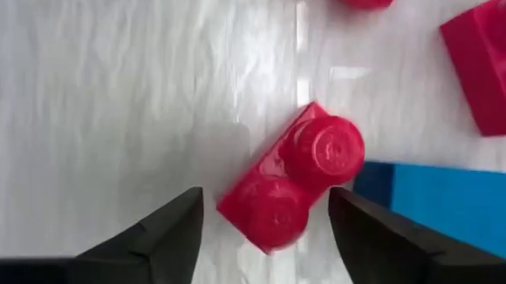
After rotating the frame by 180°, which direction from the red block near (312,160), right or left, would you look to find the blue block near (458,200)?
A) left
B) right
A)
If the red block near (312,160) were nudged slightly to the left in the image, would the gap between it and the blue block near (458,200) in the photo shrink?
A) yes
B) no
B)
